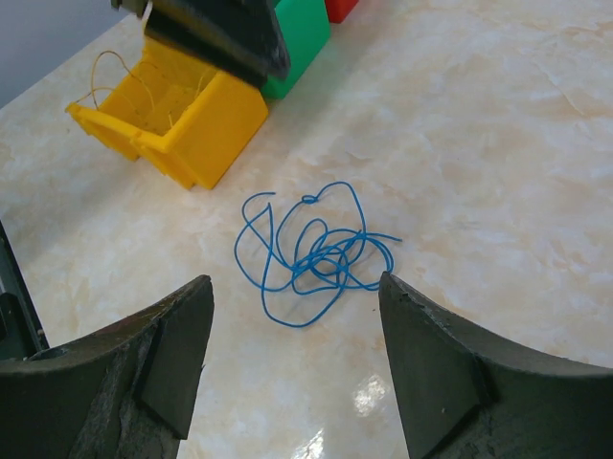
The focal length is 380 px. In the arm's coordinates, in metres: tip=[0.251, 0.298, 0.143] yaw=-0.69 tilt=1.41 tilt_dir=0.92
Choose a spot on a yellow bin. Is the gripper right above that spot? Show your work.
Yellow bin: at (181, 129)
Where the gripper would land: (344, 354)
Gap right in the image ≈ -0.106 m
Gap up in the image ≈ 0.155 m
Image right, in the arm's axes = (cos(yaw), sin(yaw)) = (cos(-0.69), sin(-0.69)) = (0.771, -0.637)
Image up, in the arm's axes = (-sin(yaw), cos(yaw)) = (0.637, 0.771)
Move = gap right × image right + gap up × image up = -0.106 × (0.771, -0.637) + 0.155 × (0.637, 0.771) = (0.017, 0.187) m
New position = tip + move = (0.251, 0.298) + (0.017, 0.187) = (0.268, 0.485) m
Distance to move = √(0.017² + 0.187²) = 0.188 m
Lined up (within 0.02 m)? 0.188 ≥ 0.02, so no
